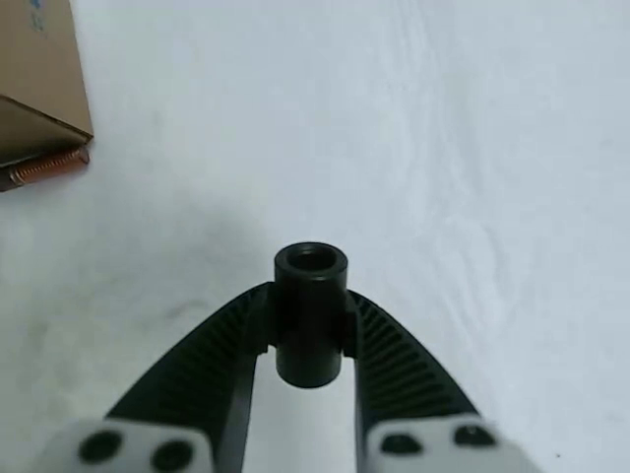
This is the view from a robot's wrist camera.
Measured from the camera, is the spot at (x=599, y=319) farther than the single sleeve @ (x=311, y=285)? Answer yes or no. Yes.
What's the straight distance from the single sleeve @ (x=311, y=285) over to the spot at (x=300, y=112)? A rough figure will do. 4 in.
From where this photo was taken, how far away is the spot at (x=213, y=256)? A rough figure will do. 7 in.
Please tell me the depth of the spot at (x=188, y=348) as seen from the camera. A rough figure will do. 4 in.
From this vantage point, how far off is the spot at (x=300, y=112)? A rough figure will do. 7 in.
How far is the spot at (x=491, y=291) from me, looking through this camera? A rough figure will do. 7 in.
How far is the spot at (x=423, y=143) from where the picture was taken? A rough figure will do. 7 in.
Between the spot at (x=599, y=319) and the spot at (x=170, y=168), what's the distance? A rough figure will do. 7 in.
